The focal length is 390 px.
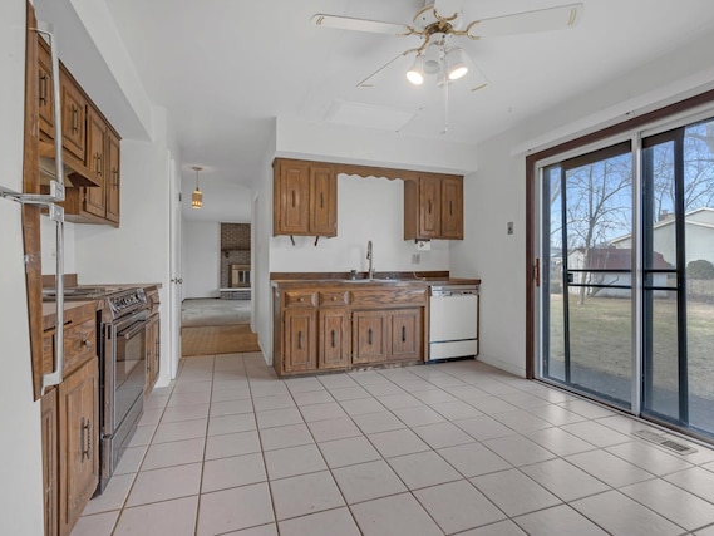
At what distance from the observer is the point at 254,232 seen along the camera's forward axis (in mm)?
6103

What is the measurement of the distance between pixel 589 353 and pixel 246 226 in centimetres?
1076

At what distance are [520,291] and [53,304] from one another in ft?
11.9

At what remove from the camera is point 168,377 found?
358 centimetres

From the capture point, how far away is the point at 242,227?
12.2 meters

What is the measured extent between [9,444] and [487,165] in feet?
14.4

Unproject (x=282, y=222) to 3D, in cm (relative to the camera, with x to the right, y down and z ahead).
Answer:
(-75, -46, 393)

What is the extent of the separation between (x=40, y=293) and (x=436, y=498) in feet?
5.77

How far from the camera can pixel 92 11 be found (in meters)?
1.92

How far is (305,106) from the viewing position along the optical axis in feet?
11.4

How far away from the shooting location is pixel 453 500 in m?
1.79

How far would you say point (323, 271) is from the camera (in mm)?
4459

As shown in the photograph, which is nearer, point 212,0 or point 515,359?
point 212,0

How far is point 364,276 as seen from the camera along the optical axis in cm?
464

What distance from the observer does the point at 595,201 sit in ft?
10.4

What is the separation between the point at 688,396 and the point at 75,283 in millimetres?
4631

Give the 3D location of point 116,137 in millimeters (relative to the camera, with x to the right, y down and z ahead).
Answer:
(-1989, -1079, 3239)

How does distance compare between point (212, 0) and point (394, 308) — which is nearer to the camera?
point (212, 0)

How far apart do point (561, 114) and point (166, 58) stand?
3.16 meters

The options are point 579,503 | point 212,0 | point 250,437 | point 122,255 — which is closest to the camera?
point 579,503

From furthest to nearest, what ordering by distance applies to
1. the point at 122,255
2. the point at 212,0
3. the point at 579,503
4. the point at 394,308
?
the point at 394,308
the point at 122,255
the point at 212,0
the point at 579,503

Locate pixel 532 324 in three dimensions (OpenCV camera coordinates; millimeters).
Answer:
(1693, 543, 3685)

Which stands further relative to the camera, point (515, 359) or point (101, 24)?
point (515, 359)
